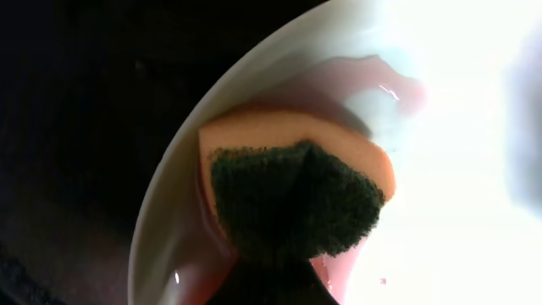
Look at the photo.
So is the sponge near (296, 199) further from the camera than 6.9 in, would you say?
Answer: No
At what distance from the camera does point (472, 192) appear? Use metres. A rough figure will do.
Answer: Looks like 0.10 m.
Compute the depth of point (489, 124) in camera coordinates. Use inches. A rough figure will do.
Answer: Around 4 in.
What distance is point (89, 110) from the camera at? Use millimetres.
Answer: About 79 mm.
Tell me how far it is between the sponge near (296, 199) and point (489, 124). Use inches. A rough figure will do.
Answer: About 3 in.
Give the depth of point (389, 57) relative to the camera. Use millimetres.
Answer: Point (389, 57) sits about 84 mm away.
